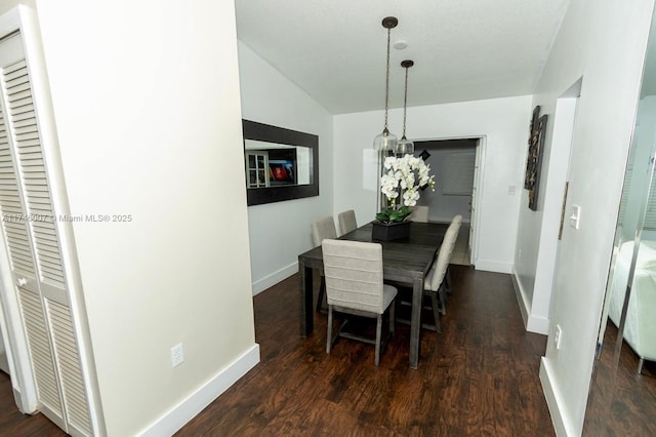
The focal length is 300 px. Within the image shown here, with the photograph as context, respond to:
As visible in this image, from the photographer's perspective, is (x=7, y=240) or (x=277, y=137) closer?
(x=7, y=240)

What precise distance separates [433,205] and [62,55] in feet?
28.5

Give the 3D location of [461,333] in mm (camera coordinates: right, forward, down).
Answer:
(1162, 2584, 1001)

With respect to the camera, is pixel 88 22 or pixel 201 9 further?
pixel 201 9

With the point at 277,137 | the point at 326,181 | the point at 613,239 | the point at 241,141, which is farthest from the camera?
the point at 326,181

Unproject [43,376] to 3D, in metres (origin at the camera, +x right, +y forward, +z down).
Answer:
(-1.54, 1.61, 0.86)

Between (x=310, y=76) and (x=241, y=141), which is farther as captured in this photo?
(x=310, y=76)

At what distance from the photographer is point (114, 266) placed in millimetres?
1312

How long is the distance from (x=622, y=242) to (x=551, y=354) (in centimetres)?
113

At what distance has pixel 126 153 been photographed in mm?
1322

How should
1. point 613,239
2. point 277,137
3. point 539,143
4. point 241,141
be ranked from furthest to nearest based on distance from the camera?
point 277,137, point 539,143, point 241,141, point 613,239

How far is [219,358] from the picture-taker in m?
1.90

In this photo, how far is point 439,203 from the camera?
28.5ft

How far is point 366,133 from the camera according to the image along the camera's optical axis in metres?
4.75

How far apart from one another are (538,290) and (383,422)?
5.80ft

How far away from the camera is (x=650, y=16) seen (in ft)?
3.34

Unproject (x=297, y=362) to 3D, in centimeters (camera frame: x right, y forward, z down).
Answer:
(-23, 223, 108)

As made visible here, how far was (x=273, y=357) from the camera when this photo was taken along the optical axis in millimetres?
2291

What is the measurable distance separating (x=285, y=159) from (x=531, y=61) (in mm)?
2766

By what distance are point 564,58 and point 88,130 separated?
2.94 meters

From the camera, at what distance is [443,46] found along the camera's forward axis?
109 inches

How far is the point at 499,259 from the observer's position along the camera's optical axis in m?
4.18

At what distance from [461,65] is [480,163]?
1.56 m
